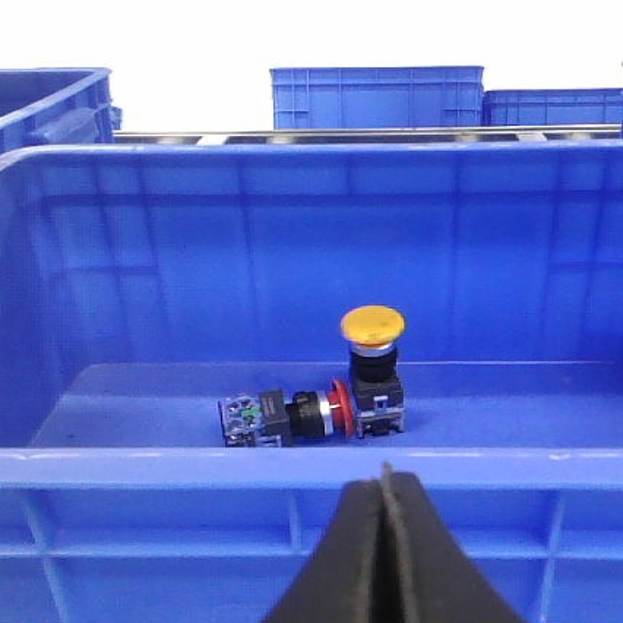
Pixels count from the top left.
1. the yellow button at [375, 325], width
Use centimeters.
My estimate is 3.7 centimeters.
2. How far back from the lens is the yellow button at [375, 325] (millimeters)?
420 millimeters.
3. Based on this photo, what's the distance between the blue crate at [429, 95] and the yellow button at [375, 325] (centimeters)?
About 104.5 centimeters.
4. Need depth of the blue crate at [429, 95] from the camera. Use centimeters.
Roughly 136.0 centimeters from the viewpoint.
